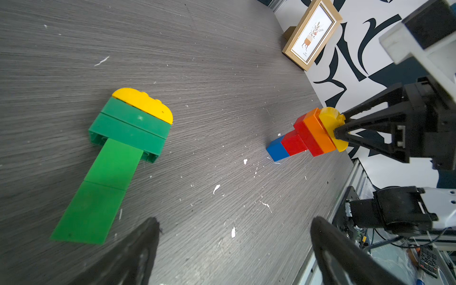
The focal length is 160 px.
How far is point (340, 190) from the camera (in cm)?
46.5
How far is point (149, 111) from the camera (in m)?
0.176
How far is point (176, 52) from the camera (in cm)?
27.8
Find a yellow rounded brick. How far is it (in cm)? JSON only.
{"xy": [136, 98], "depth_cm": 17.4}
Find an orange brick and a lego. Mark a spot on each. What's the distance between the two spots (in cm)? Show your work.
Orange brick: at (312, 122), depth ≈ 24.8 cm
Lego: at (293, 144), depth ≈ 28.4 cm
Offset in the image plane ≈ 3.6 cm
Depth offset = 28.4 − 24.8 = 3.6 cm
Straight-line distance = √(offset in the image plane² + depth offset²) = √(3.6² + 3.6²) = 5.1 cm
